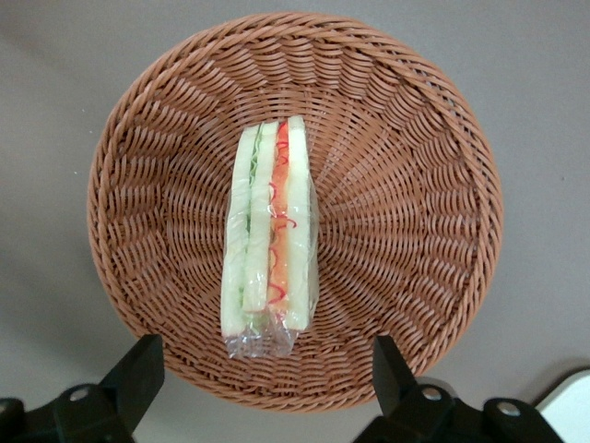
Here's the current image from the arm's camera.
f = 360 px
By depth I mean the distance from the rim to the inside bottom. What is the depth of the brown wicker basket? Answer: 4.4 cm.
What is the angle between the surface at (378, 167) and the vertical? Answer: 84°.
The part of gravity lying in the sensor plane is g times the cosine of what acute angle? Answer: 75°.
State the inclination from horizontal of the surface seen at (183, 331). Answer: 57°.
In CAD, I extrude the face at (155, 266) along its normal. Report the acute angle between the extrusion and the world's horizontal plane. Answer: 29°.
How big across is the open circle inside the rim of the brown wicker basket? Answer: 27.2 cm.
